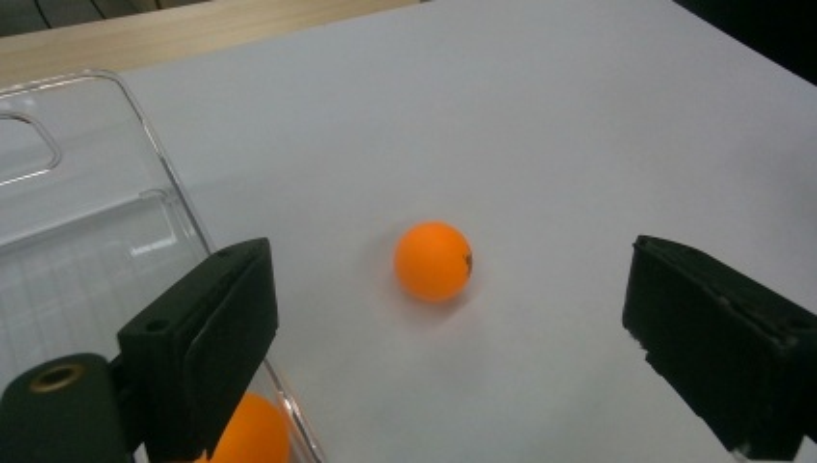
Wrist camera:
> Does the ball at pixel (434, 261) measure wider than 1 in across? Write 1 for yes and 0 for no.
1
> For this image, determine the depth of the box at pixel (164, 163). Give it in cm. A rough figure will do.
24 cm.
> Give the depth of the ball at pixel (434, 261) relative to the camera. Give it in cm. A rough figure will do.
20 cm.
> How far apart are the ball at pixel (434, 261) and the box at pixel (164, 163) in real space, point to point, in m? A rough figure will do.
0.17 m.
